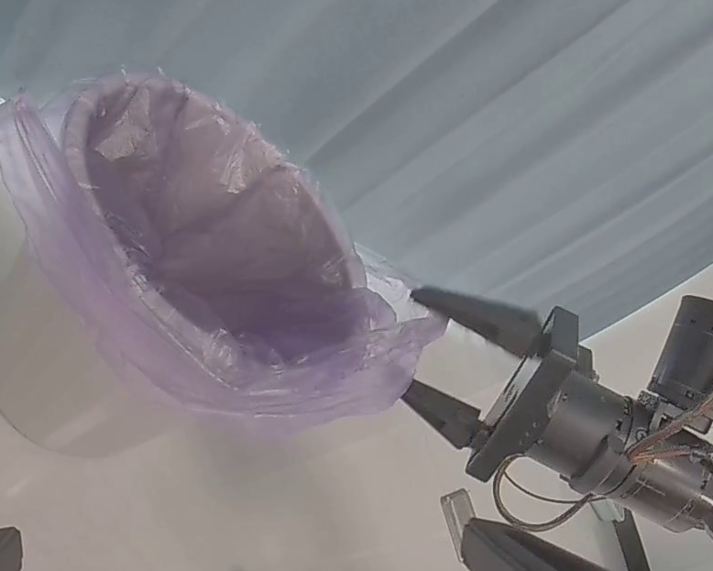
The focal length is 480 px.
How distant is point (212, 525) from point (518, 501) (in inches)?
34.28

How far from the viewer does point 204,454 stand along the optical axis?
1.521ft

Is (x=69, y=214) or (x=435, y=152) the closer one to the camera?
(x=69, y=214)

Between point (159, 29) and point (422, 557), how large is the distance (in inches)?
29.95

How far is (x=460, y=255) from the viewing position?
38.59 inches

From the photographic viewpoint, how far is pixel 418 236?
881 mm

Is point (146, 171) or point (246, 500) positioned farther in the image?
point (246, 500)

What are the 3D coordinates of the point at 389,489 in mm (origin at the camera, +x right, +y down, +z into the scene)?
(59, 302, 685)

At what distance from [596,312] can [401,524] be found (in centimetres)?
120.3

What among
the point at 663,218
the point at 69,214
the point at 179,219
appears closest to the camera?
the point at 69,214

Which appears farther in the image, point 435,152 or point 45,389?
point 435,152

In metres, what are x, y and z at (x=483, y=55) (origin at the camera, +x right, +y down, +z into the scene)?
(0.176, -0.297, 0.598)

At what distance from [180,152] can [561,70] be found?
1.821 feet

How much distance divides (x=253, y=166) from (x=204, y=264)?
0.291 feet

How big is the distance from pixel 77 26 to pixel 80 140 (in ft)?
1.027

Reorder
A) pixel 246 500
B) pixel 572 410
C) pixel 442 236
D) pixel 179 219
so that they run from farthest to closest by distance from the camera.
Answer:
1. pixel 442 236
2. pixel 246 500
3. pixel 179 219
4. pixel 572 410

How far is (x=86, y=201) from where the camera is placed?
17.7cm

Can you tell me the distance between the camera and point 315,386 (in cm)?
22.8

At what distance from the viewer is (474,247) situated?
97.2 cm

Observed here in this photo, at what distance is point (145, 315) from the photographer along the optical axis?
0.583ft

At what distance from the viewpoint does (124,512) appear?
0.356 metres

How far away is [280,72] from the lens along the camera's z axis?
0.535 metres

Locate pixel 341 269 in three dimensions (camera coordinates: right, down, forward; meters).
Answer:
(-0.011, -0.012, 0.362)
